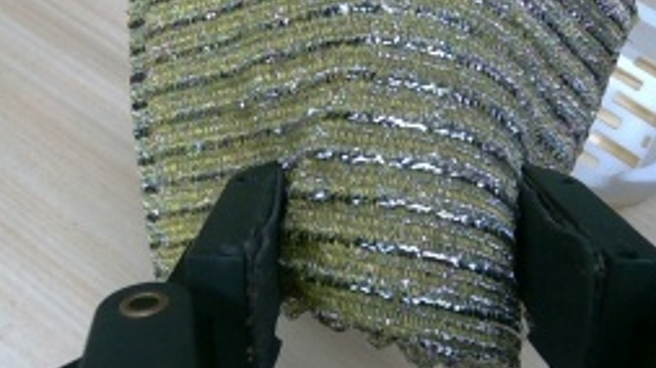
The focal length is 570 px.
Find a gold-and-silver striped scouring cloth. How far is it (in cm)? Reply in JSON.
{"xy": [379, 24], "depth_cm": 9.3}
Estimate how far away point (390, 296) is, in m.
0.08
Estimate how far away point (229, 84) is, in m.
0.10
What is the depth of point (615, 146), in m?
0.19
